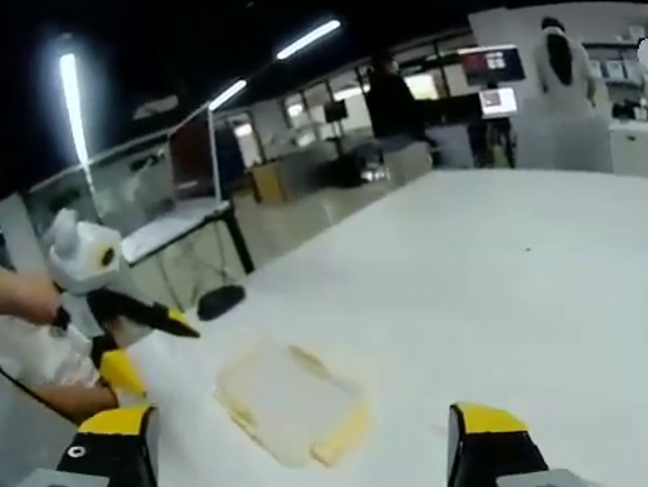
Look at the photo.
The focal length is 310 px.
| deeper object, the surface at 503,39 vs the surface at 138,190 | the surface at 138,190 |
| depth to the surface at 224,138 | 4.34 m |
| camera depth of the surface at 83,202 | 3.40 m |
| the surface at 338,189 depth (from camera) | 4.65 m |
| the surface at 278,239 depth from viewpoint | 3.48 m |
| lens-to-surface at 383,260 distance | 0.56 m |
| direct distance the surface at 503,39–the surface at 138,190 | 5.17 m |
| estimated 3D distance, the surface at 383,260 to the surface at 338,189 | 4.18 m |
